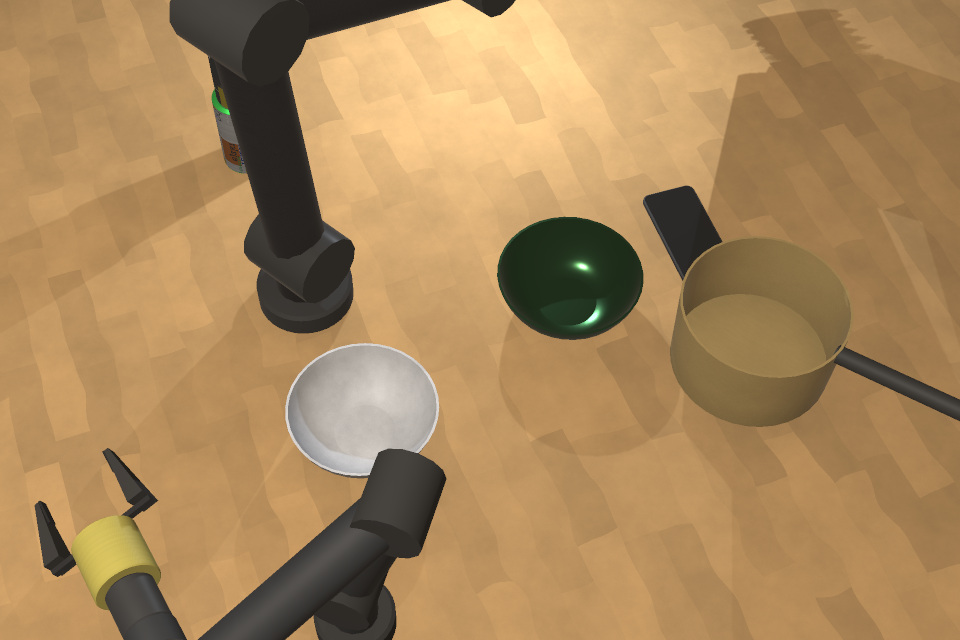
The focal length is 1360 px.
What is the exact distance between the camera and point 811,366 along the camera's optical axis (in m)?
1.662

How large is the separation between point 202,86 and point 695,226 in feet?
2.349

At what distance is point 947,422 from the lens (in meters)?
1.624

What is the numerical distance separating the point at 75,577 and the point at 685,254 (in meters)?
0.837

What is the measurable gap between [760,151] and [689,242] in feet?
0.654

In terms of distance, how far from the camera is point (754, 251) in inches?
65.03

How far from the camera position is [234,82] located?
4.362 ft

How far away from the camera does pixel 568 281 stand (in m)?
1.729

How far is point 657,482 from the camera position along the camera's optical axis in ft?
5.163

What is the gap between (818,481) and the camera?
157.7 cm

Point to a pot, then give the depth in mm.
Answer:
[771, 333], 1688 mm

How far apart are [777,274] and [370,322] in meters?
0.506

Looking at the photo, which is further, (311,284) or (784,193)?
(784,193)

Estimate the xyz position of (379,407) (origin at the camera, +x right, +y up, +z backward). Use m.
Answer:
(-0.119, -0.104, -1.620)

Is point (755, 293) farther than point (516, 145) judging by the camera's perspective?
No

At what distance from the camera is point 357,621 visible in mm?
1361

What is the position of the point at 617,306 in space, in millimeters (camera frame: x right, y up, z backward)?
(170, 17, -1689)

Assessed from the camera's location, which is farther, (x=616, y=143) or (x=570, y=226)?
(x=616, y=143)
